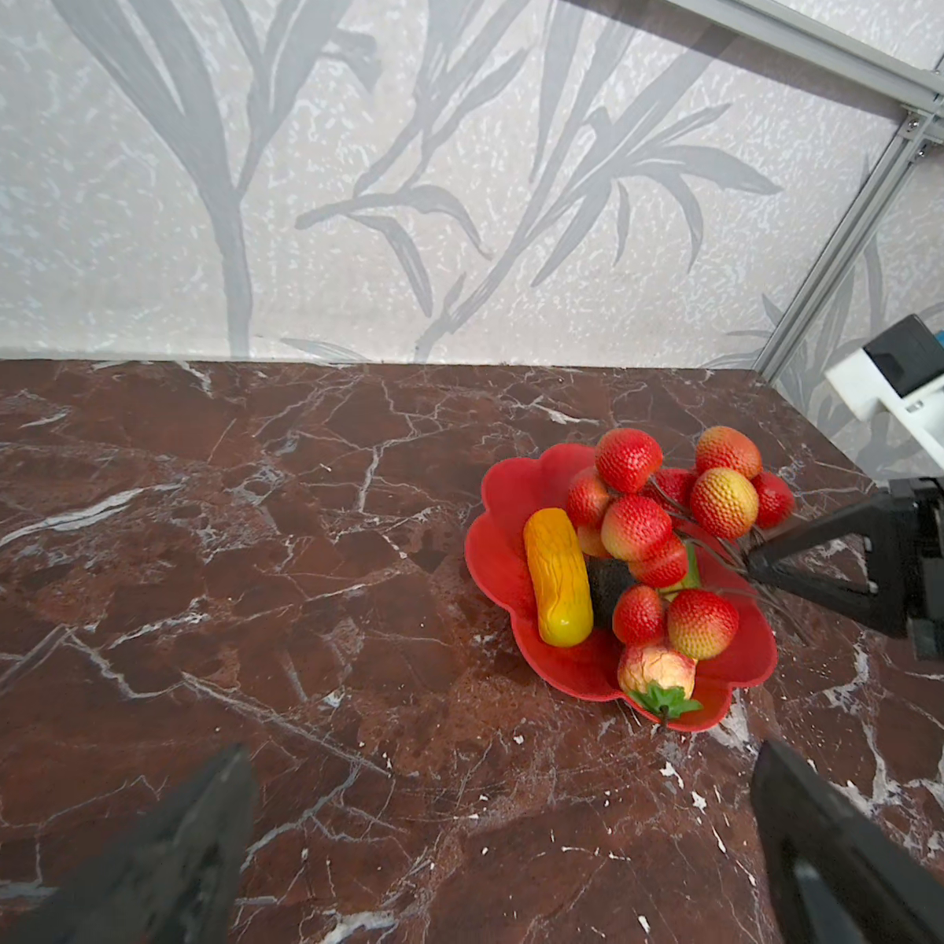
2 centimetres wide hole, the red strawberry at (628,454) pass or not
nope
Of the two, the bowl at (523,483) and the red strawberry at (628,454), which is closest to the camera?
Checking the bowl at (523,483) against the red strawberry at (628,454), the one with less depth is the red strawberry.
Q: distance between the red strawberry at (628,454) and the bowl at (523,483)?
Measured point to point, the red strawberry at (628,454) and the bowl at (523,483) are 13.6 centimetres apart.
